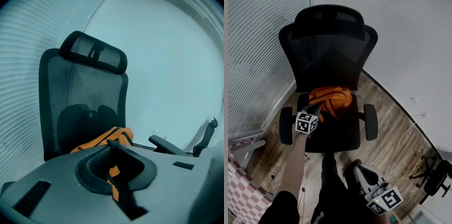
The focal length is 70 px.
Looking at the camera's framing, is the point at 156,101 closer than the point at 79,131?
No

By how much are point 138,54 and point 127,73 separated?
0.791 ft

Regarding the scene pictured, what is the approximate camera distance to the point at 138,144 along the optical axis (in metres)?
0.956

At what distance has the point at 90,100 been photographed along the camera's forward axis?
0.298m

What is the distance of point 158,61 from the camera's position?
0.500 metres

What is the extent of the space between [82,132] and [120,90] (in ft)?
1.084

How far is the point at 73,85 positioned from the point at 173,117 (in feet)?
3.785

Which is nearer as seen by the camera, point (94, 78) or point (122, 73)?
point (94, 78)

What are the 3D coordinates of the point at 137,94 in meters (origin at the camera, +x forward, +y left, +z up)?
(0.666, -0.269, 0.190)

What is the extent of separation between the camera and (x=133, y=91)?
26.05 inches

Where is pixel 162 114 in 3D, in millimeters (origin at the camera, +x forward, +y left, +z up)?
(721, -646, -32)

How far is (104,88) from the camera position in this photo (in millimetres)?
345

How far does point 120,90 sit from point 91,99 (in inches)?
8.29

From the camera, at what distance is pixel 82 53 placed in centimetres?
22.9

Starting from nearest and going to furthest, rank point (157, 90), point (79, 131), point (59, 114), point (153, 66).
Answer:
1. point (59, 114)
2. point (79, 131)
3. point (153, 66)
4. point (157, 90)

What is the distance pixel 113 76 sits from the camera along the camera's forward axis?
1.255 ft

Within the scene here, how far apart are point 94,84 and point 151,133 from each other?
98.2 centimetres

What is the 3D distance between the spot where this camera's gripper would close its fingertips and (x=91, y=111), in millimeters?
225

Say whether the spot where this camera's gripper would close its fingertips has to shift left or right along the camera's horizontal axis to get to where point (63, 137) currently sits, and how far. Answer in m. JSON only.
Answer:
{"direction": "left", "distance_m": 0.204}

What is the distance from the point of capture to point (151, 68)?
1.775 ft

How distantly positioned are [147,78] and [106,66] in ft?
1.613

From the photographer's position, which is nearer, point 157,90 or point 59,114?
point 59,114

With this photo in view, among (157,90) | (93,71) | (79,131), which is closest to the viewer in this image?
(79,131)

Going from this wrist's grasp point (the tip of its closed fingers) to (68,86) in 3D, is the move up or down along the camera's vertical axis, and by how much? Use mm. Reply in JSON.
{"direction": "up", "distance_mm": 160}

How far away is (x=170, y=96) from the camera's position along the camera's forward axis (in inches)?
24.52

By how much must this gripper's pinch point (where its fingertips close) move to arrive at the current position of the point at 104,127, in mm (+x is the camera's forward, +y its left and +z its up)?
(228, 48, -29)

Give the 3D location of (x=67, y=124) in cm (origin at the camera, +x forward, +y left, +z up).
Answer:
(23.3, 17.9, -5.2)
